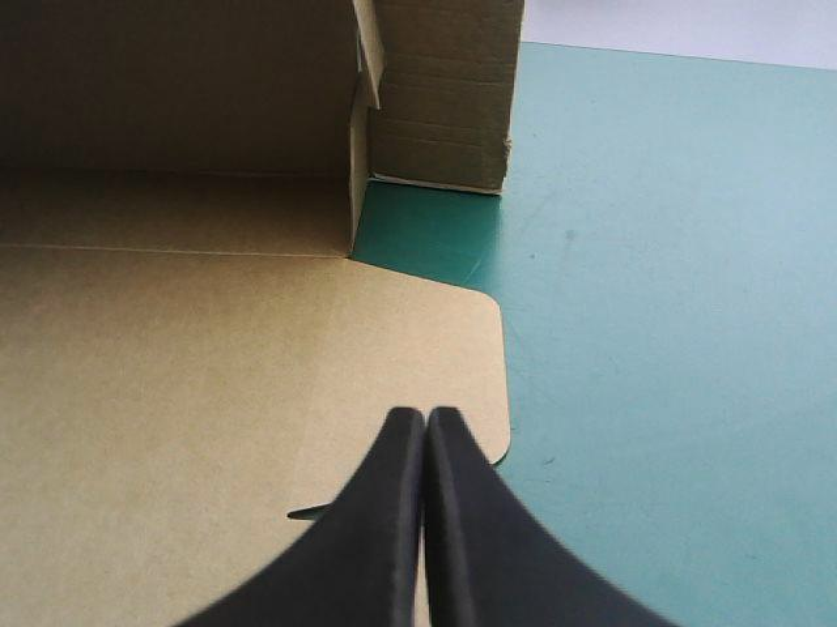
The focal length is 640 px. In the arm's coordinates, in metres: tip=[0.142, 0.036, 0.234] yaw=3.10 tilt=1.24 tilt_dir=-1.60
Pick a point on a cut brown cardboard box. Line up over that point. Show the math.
Cut brown cardboard box: at (204, 366)
Spot straight below the gripper: below the picture
Error right in the picture ≈ -0.116 m
Error up in the picture ≈ 0.158 m
Picture right, in the arm's axes = (cos(yaw), sin(yaw)) = (cos(3.10), sin(3.10)) = (-0.999, 0.042)
Picture up, in the arm's axes = (-sin(yaw), cos(yaw)) = (-0.042, -0.999)
Move = error right × picture right + error up × picture up = -0.116 × (-0.999, 0.042) + 0.158 × (-0.042, -0.999) = (0.109, -0.163) m
Goal = tip + move = (0.142, 0.036) + (0.109, -0.163) = (0.251, -0.127) m
Distance to move = √(0.109² + (-0.163)²) = 0.196 m
Lined up before the move (within 0.02 m)? 0.196 ≥ 0.02, so no
